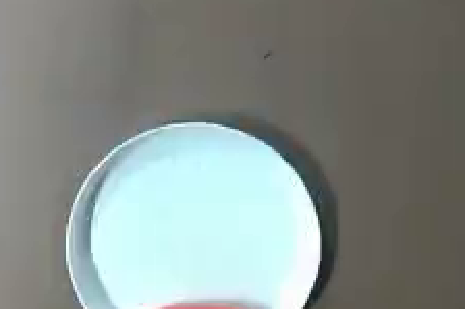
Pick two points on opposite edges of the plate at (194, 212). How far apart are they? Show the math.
Real span ≈ 18.3 cm
Edge pixels: (68, 250), (317, 217)
Apparent span = √((317 - 68)² + (250 - 217)²) = 251 px
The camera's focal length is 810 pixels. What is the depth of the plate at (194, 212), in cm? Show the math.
Depth = focal length · real span / apparent span = 810 · 18.3 / 251 = 59.1 cm
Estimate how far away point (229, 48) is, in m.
0.58
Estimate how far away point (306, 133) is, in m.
0.59
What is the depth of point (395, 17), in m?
0.58
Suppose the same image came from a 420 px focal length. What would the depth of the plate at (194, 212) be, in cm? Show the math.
Depth = focal length · real span / apparent span = 420 · 18.3 / 251 = 30.6 cm
